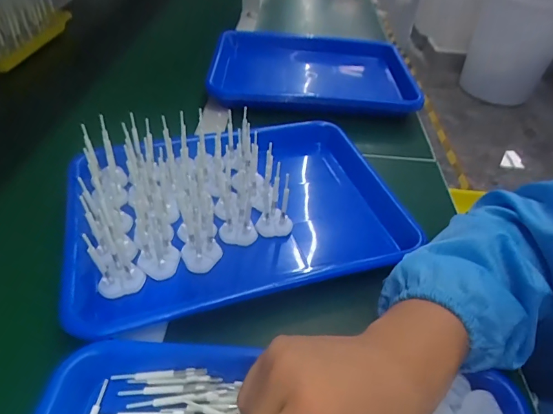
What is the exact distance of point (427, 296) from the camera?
27.5cm

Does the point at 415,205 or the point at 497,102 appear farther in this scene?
the point at 497,102

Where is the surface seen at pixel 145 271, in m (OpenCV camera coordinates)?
(-0.120, 0.059, 0.368)

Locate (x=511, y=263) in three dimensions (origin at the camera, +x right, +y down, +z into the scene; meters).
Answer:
(0.181, 0.043, 0.298)

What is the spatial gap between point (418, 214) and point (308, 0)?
1207mm

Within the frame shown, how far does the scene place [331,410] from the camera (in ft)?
0.613

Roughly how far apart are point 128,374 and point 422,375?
8.22 inches

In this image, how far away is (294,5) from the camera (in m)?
1.542

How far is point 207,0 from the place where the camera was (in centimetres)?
105.4

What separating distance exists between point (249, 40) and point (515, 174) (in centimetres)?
160.7

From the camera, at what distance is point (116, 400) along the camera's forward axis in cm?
29.1

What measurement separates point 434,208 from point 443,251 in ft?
0.744

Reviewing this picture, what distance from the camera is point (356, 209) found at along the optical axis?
18.27 inches

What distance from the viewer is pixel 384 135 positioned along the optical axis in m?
0.616

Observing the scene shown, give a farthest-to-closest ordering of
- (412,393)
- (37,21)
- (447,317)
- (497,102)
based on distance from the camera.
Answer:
(497,102) → (37,21) → (447,317) → (412,393)

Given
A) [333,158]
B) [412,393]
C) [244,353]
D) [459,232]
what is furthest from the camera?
[333,158]

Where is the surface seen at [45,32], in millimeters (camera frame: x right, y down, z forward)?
(-419, -318, 740)

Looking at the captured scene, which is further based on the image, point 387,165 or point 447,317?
point 387,165

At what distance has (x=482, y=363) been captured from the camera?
273mm

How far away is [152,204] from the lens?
411 millimetres

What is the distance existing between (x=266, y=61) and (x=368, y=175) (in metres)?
0.396

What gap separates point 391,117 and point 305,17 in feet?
3.825
